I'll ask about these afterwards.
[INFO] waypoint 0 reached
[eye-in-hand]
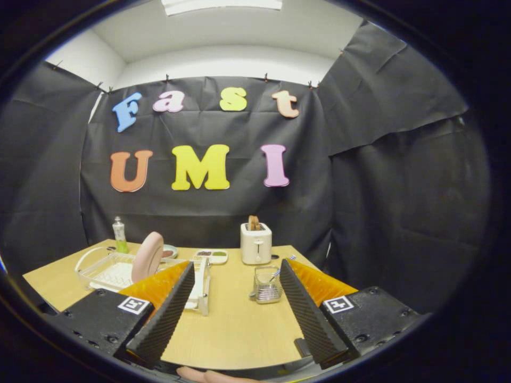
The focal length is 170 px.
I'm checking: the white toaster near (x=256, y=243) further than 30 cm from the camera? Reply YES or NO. YES.
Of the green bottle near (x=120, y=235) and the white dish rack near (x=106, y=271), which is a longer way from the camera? The green bottle, I'd say.
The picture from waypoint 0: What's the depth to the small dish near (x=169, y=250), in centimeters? Its depth is about 72.2 cm.
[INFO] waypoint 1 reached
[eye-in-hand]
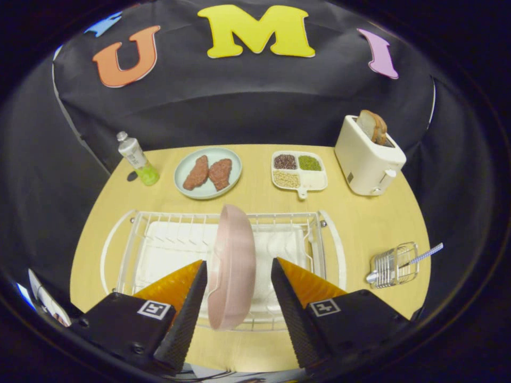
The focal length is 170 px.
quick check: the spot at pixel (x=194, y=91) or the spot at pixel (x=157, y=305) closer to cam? the spot at pixel (x=157, y=305)
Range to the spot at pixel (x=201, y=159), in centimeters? The depth is 52.7 cm.
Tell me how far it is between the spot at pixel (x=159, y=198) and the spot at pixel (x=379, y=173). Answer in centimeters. Best guess: 60.2 cm.
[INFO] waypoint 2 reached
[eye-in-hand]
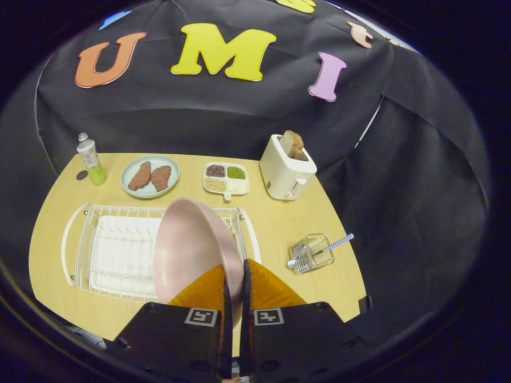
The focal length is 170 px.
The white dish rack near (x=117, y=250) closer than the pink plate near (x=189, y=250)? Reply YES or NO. NO.
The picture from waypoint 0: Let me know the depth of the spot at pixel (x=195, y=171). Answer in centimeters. The camera is 95.0 cm from the spot at pixel (x=195, y=171).
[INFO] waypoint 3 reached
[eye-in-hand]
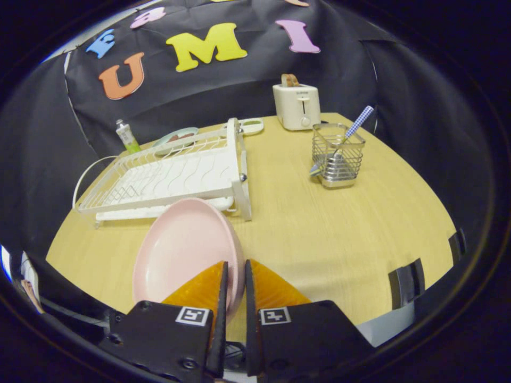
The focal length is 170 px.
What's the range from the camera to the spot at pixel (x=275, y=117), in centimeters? 74.1 cm or so.
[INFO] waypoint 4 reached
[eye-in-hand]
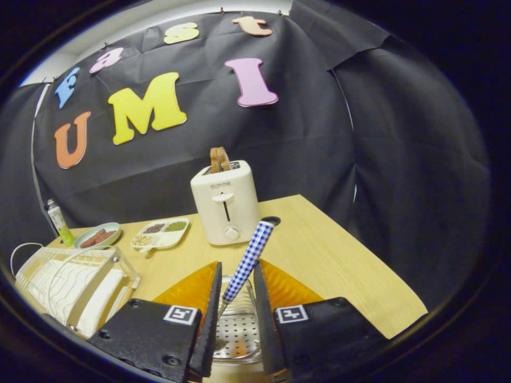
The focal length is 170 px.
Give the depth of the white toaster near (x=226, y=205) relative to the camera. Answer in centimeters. I'd estimate 29.7 cm.
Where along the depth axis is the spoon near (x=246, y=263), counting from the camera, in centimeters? The spoon near (x=246, y=263) sits about 12.2 cm away.
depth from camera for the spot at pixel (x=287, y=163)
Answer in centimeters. I'd estimate 65.3 cm.
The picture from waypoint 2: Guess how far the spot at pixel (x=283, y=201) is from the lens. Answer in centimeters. Close to 61.7 cm.
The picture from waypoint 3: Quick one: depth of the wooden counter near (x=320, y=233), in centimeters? Estimated at 23.2 cm.
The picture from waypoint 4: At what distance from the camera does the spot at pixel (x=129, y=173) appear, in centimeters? About 54.6 cm.
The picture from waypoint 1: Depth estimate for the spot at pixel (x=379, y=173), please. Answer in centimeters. Somewhere near 34.3 cm.
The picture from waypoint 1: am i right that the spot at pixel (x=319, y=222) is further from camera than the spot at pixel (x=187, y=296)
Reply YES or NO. YES.
